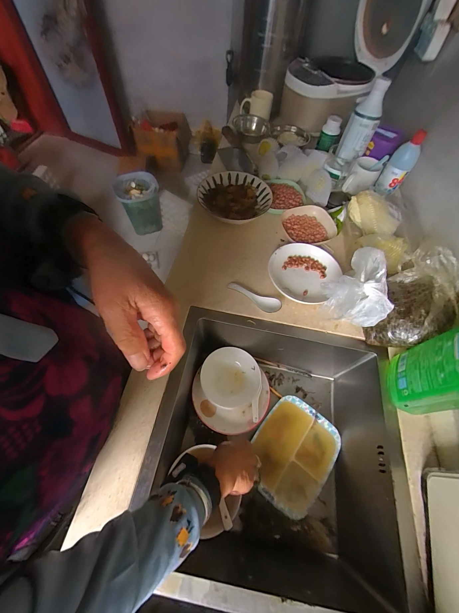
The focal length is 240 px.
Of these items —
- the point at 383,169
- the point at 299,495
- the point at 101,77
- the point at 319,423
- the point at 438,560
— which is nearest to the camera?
the point at 438,560

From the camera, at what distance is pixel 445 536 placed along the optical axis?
1.139 feet

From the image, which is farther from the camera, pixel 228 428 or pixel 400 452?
pixel 228 428

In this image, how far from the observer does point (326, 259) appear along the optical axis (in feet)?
2.02

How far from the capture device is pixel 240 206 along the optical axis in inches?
25.70

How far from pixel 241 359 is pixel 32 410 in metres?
0.51

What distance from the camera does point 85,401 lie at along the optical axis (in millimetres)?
254

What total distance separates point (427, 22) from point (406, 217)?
1.717ft

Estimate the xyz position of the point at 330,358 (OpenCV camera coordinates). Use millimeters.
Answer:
(249, 129, 593)

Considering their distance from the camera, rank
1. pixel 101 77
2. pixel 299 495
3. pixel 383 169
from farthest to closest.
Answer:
1. pixel 101 77
2. pixel 383 169
3. pixel 299 495

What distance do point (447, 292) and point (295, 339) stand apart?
0.29 meters

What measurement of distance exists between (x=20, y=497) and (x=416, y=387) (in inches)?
20.87

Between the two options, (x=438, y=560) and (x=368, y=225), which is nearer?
(x=438, y=560)

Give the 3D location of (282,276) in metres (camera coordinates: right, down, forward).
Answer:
(0.132, -0.074, 0.598)

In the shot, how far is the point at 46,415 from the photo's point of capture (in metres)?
0.20

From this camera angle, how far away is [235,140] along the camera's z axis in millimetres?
929

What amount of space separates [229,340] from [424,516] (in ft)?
1.53

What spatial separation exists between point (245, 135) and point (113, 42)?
191.1 centimetres

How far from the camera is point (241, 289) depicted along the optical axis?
1.880 ft

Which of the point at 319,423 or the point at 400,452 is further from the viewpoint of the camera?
the point at 319,423

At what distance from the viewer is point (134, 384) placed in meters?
0.45

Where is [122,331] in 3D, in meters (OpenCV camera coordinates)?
(-0.089, 0.021, 0.200)

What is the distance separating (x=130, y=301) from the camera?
20.3 cm
